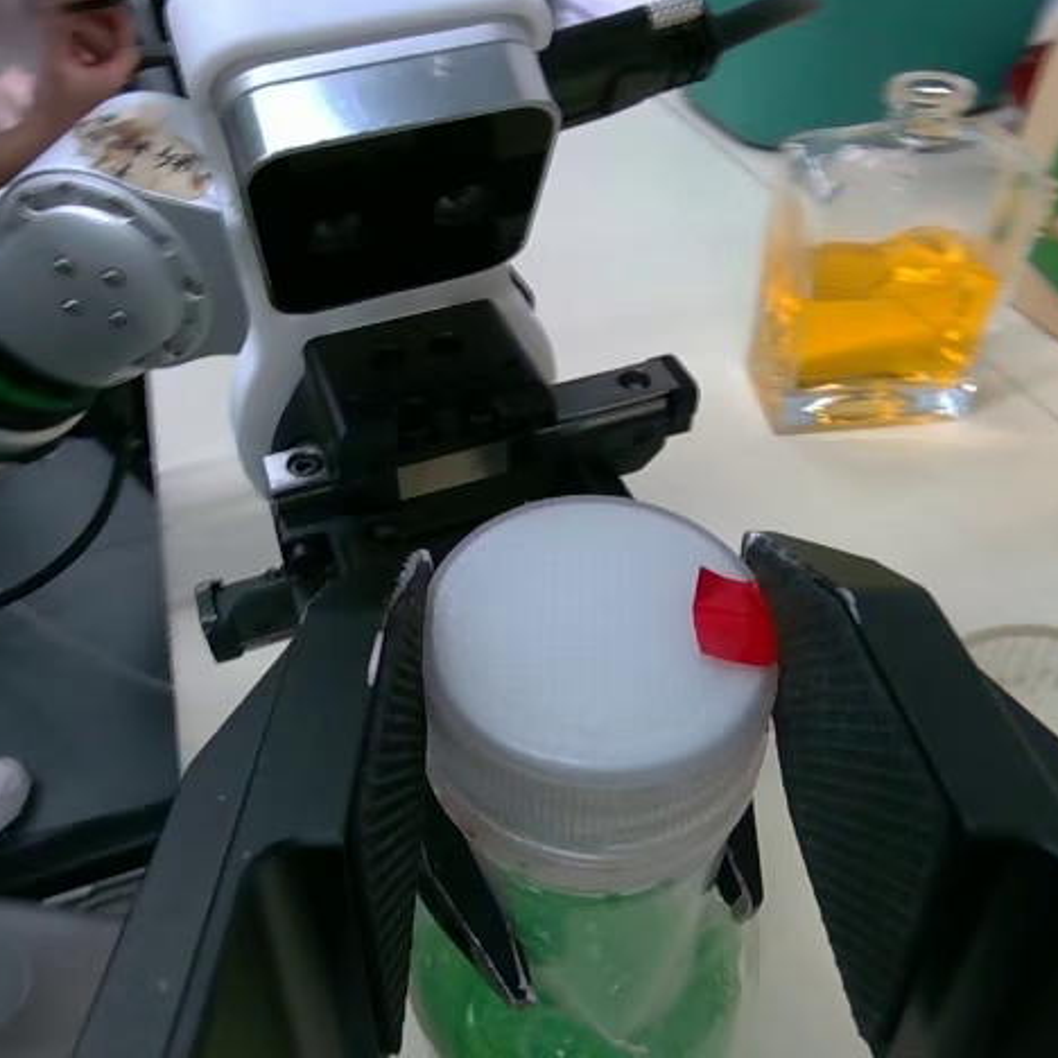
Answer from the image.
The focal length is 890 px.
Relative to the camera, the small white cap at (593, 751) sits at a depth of 8.1cm.
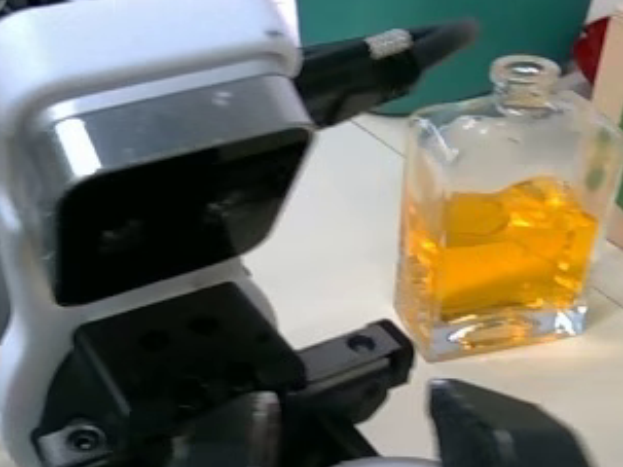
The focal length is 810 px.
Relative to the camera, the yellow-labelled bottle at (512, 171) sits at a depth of 37.2cm.
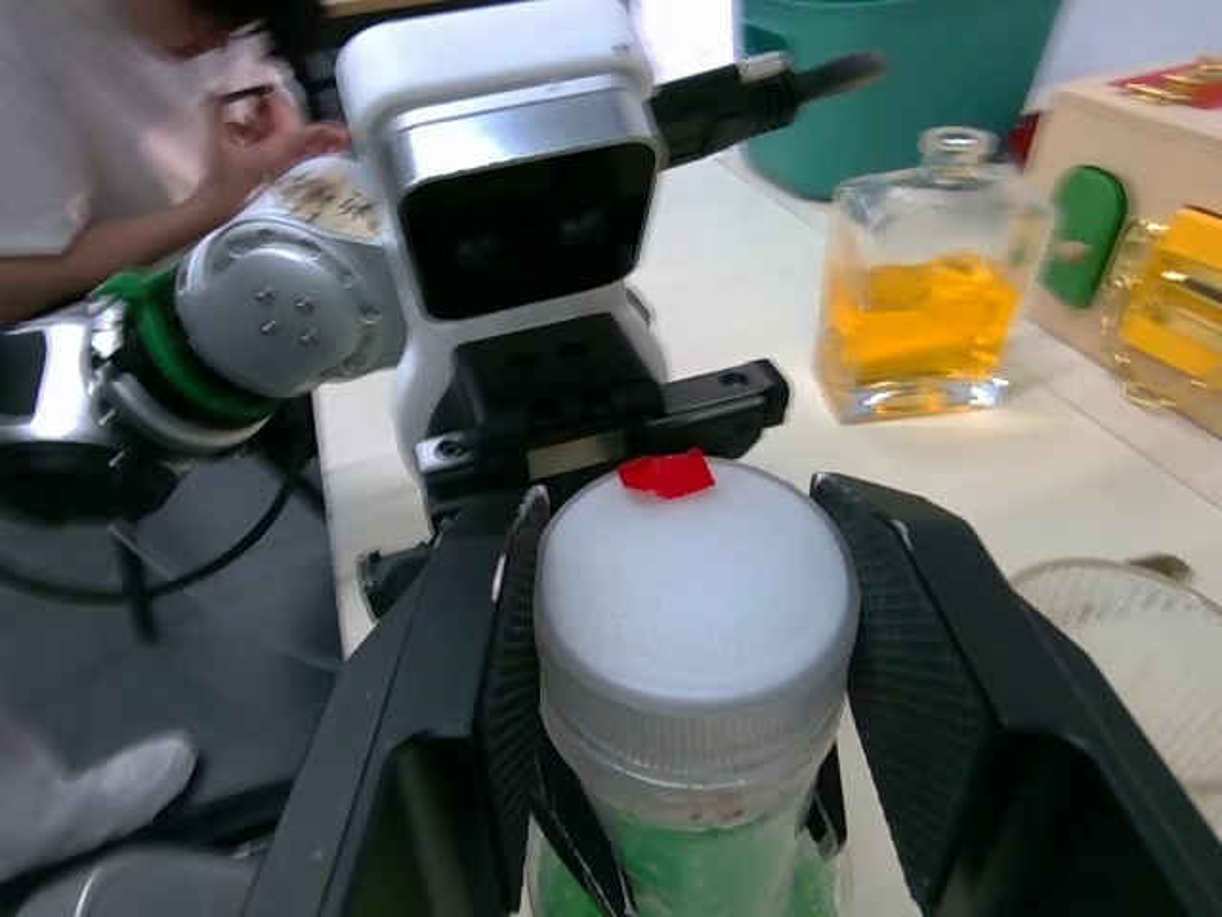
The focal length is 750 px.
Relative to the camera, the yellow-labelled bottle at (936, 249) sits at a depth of 35.4cm.
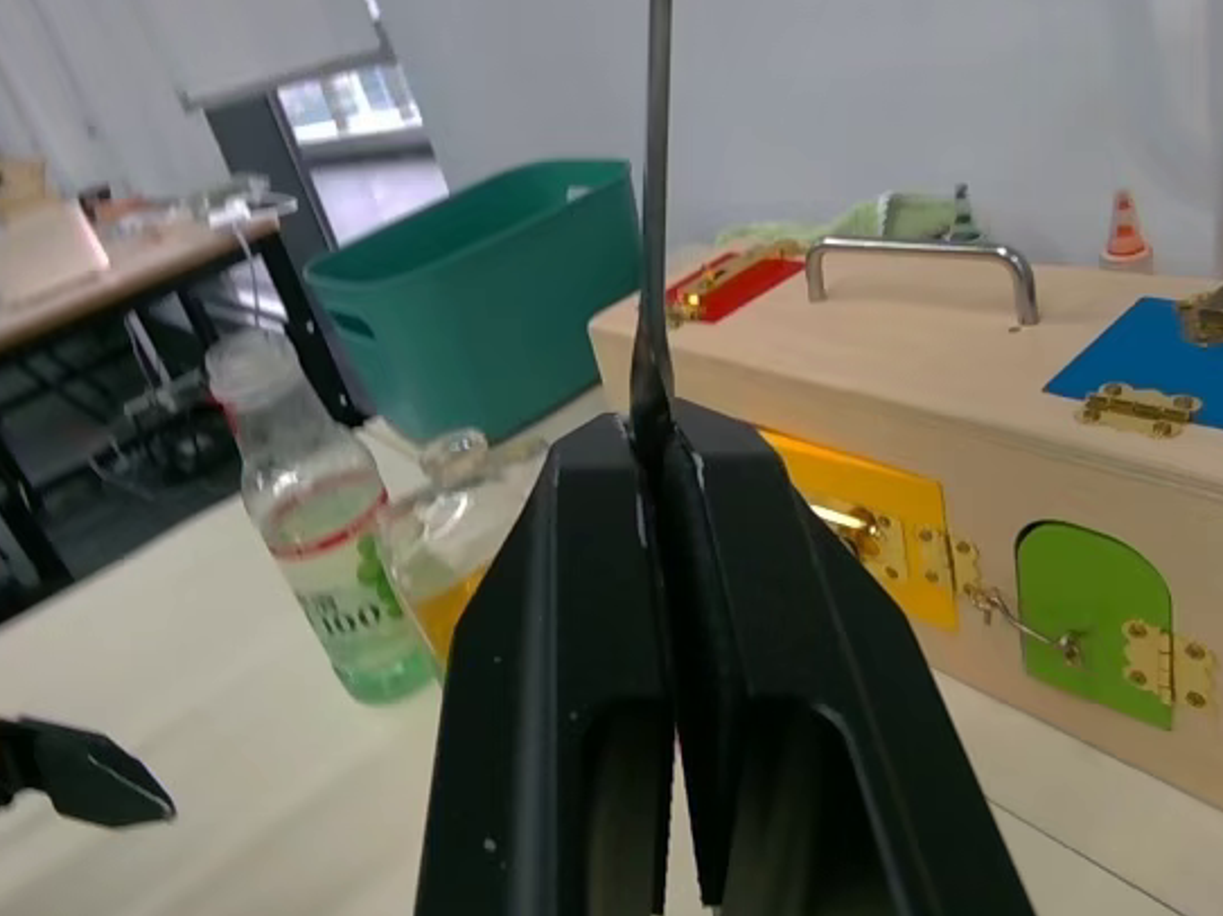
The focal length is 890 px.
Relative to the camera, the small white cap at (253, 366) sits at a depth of 39.0cm.
